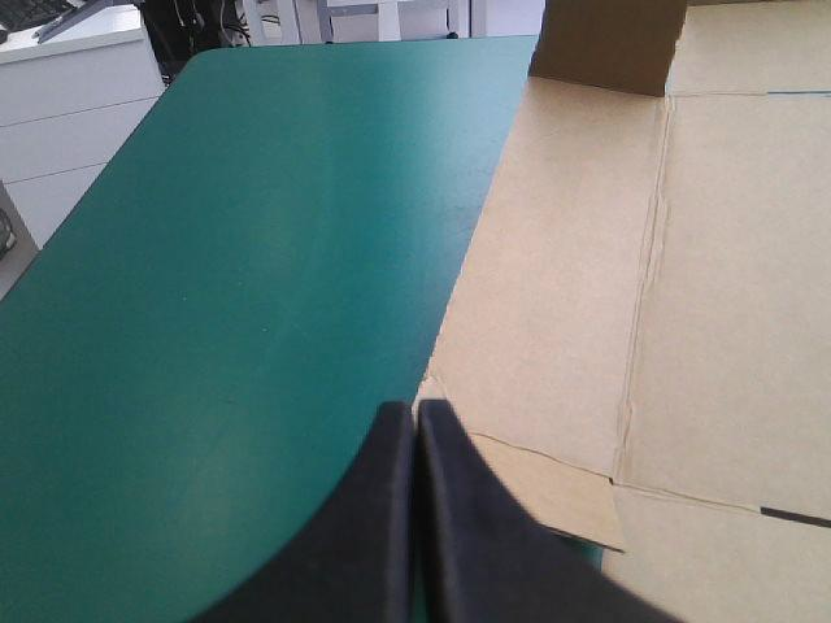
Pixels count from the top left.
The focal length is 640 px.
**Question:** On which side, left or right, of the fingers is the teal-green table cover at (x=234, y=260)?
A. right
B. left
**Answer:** B.

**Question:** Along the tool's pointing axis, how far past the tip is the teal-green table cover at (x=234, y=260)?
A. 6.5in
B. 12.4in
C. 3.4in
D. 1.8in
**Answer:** B.

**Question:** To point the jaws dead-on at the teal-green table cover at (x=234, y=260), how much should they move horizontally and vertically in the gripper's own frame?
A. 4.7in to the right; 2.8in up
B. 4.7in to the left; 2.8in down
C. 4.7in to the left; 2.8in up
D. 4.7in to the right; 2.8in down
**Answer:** B.

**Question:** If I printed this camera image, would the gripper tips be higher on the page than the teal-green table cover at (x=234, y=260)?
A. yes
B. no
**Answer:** B.

